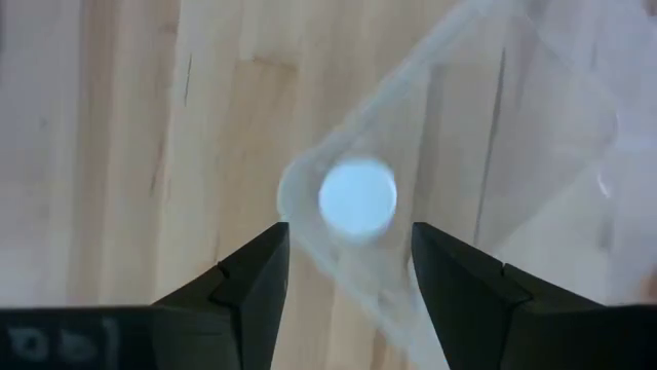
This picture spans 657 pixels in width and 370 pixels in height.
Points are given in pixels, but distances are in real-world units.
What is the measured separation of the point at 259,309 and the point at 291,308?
18.0cm

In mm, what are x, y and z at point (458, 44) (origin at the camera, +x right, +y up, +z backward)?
(86, 92, -216)

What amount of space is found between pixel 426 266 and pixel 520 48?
189 millimetres

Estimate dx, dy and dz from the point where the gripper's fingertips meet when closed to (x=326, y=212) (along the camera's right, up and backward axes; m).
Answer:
(-0.011, 0.006, -0.047)

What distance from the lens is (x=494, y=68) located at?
0.215m

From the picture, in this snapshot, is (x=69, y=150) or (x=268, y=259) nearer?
(x=268, y=259)

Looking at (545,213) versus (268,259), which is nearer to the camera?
(268,259)

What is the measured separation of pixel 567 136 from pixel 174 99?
267mm

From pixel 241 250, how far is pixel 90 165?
0.746ft

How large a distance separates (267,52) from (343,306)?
0.604ft

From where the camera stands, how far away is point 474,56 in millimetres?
216

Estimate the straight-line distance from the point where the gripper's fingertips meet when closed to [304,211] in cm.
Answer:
12.7

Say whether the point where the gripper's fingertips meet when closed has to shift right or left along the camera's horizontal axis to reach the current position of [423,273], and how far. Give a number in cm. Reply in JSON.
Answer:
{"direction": "right", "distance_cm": 1.7}

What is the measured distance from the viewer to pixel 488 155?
0.219 m

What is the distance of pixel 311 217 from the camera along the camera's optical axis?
23.3 cm

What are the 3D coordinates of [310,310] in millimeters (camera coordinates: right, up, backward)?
(-12, -89, -237)

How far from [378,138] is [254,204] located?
0.098 meters

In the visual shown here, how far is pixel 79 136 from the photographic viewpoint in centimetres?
24.6

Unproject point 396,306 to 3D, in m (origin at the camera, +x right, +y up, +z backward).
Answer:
(0.049, -0.084, -0.231)

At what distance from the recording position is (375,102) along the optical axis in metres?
0.224

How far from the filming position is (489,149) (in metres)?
0.218

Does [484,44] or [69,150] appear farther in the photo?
[69,150]

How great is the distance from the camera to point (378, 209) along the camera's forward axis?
0.154m

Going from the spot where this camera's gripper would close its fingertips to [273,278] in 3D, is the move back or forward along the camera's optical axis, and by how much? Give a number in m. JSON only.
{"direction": "back", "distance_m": 0.028}

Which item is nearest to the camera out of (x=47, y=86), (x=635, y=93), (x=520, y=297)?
(x=520, y=297)

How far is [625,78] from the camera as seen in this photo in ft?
0.682

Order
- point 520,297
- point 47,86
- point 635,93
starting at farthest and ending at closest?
1. point 47,86
2. point 635,93
3. point 520,297
